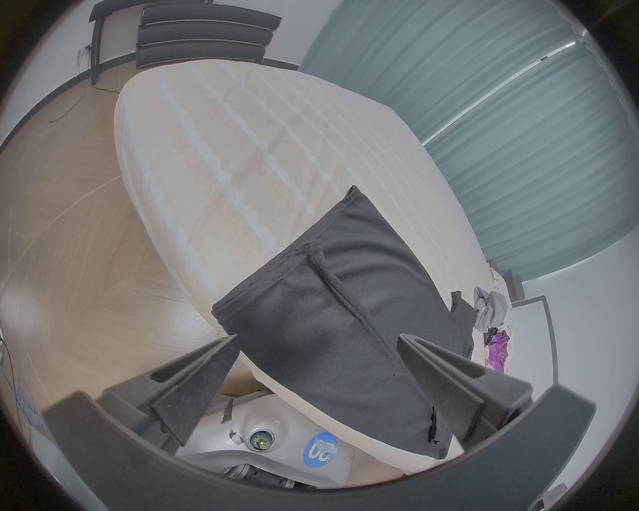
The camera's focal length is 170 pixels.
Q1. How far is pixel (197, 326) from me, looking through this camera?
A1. 44.2 cm

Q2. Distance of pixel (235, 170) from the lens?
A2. 18.7 cm

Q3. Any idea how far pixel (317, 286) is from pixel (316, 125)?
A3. 33.3 cm

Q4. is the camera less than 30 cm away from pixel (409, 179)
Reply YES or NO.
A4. NO

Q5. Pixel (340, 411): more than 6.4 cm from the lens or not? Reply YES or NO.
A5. YES

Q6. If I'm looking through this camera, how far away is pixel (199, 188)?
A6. 16.0 cm

